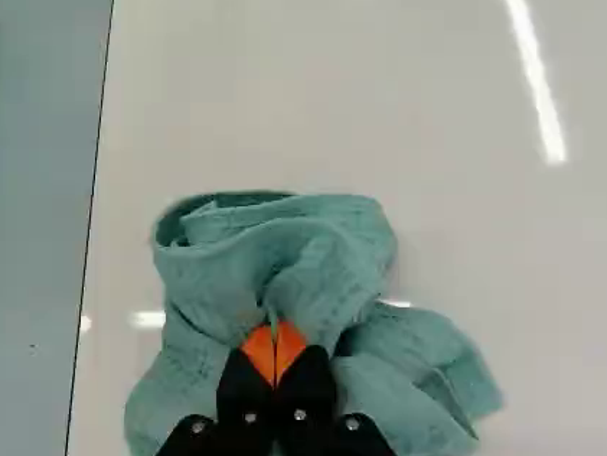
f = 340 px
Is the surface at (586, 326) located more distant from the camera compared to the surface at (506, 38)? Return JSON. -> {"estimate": false}
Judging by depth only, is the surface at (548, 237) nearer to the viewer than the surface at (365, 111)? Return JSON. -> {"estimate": true}
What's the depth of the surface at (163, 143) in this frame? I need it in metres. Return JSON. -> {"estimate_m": 0.271}
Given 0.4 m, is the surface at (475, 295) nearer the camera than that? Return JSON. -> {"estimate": true}
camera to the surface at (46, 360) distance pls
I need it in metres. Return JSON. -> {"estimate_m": 1.014}
